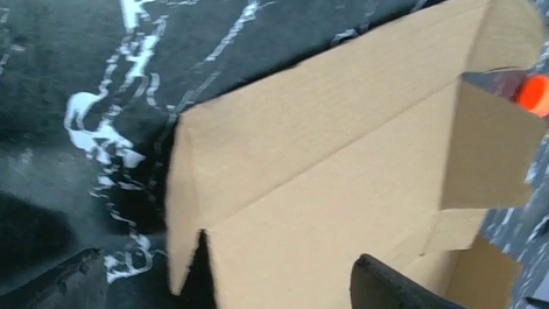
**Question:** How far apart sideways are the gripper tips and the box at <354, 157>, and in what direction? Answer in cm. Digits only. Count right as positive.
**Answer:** 5.8

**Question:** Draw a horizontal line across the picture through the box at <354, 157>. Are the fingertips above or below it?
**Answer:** below

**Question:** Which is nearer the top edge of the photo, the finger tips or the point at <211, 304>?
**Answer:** the finger tips

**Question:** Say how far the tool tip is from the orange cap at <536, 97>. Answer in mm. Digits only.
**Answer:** 290

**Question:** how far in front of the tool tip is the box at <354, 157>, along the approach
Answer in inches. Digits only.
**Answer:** 3.3

